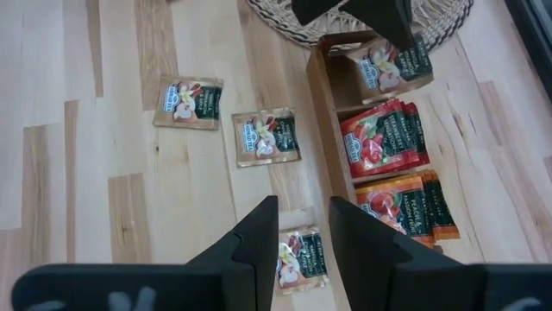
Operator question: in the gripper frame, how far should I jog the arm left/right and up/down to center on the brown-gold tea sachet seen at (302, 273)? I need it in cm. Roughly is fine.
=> 2 centimetres to the right / 16 centimetres down
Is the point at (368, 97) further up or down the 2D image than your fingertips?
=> up
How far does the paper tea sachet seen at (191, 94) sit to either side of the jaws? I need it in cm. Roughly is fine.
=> 11 centimetres to the left
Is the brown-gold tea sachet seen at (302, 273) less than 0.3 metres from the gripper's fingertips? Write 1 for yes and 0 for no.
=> 1
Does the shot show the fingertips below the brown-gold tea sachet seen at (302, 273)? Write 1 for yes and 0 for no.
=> 0
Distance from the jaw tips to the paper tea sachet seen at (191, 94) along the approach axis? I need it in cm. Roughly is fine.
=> approximately 24 centimetres
